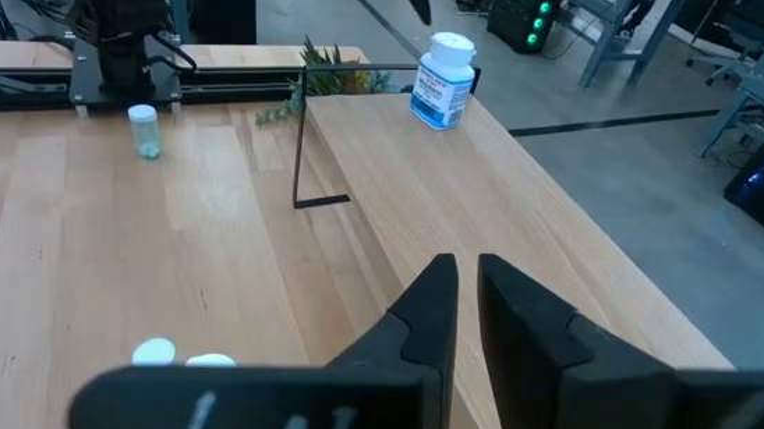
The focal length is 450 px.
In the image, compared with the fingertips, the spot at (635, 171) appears higher.
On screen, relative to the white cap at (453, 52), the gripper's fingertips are lower.
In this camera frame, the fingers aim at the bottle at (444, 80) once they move up.
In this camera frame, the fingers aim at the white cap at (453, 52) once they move up.
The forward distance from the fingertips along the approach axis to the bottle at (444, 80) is 0.345m.
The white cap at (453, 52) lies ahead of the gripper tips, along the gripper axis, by 0.344m.
